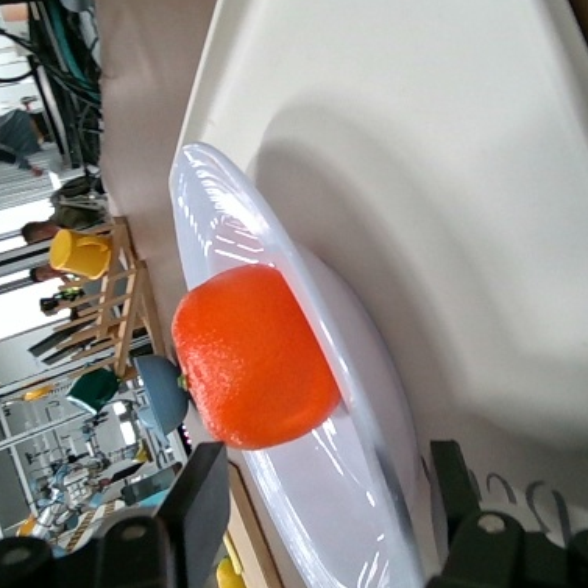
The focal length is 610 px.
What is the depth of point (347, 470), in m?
0.27
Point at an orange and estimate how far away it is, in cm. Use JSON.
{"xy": [261, 384], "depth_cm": 21.4}
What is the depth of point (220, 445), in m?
0.16
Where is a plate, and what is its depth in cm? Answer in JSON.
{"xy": [337, 487], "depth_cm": 27.4}
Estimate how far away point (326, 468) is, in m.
0.28
